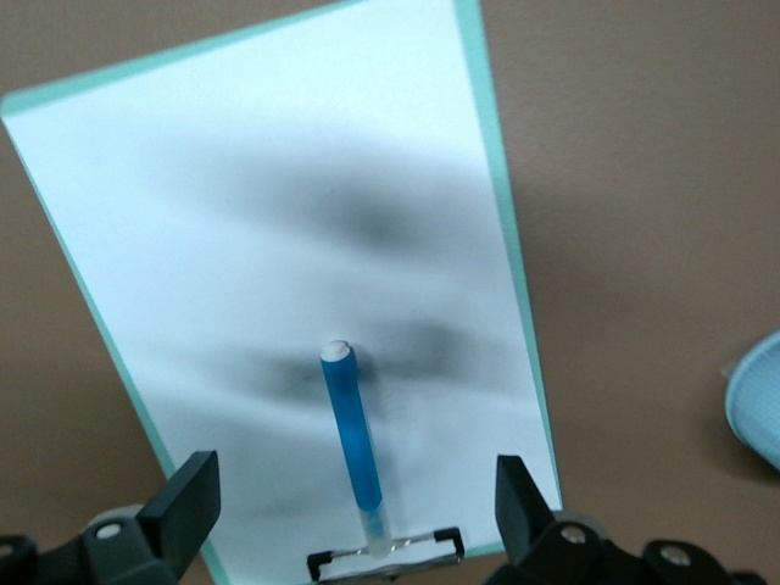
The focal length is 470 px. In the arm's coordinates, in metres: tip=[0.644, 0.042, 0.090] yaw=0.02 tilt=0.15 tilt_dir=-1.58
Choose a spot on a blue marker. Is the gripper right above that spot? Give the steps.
Blue marker: at (339, 366)
Where the gripper would land: (371, 360)
Error right in the picture: about -0.015 m
Error up in the picture: about 0.002 m
Picture right, in the arm's axes = (cos(yaw), sin(yaw)) = (cos(0.02), sin(0.02)) = (1.000, 0.020)
Picture up, in the arm's axes = (-sin(yaw), cos(yaw)) = (-0.020, 1.000)
Move = error right * picture right + error up * picture up = -0.015 * (1.000, 0.020) + 0.002 * (-0.020, 1.000) = (-0.015, 0.002) m
Target = tip + move = (0.644, 0.042) + (-0.015, 0.002) = (0.629, 0.044) m
Length of the move = sqrt((-0.015)^2 + 0.002^2) = 0.015 m
Lined up (within 0.02 m)? 0.015 < 0.02, so yes
